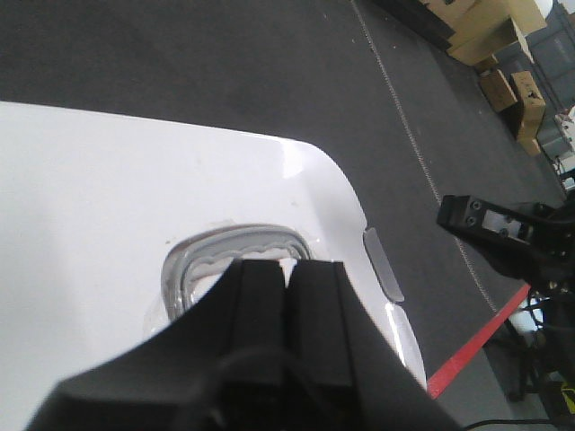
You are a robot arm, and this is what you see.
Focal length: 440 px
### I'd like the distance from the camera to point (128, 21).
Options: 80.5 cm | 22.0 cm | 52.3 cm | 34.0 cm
52.3 cm

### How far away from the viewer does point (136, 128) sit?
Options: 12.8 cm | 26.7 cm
26.7 cm

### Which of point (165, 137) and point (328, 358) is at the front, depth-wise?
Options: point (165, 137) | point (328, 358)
point (328, 358)

